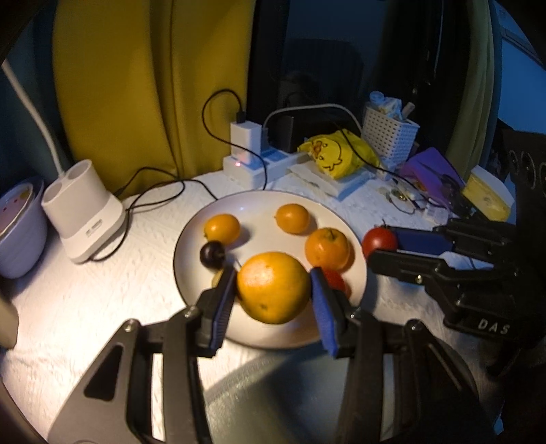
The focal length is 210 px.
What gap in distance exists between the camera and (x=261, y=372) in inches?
4.97

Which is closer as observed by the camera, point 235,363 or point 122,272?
point 235,363

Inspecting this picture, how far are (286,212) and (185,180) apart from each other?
179mm

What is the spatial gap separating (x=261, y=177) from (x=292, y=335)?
8.44 inches

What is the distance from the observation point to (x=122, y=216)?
0.208 meters

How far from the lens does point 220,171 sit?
1.082 feet

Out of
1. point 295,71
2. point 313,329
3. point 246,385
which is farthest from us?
point 295,71

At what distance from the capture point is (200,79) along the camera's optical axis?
0.212 meters

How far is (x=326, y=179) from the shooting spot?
299 mm

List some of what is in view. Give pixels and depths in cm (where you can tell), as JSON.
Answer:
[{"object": "white plate", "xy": [194, 246], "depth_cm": 18.9}, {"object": "grey round tray", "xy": [307, 392], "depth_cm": 11.5}, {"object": "lilac bowl", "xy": [17, 225]}, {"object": "dark plum", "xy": [212, 253], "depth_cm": 17.3}]

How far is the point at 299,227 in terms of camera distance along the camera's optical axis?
21.8 cm

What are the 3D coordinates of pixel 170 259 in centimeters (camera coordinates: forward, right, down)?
(19.6, -10.5, 4.1)

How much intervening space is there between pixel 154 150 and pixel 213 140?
9.0 centimetres

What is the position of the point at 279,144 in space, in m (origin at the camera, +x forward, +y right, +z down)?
(0.338, 0.013, -0.128)

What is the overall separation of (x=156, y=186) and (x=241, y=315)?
0.780ft

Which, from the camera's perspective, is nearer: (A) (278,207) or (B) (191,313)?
(B) (191,313)

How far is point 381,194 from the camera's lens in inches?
12.58

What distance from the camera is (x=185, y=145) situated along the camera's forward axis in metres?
0.272
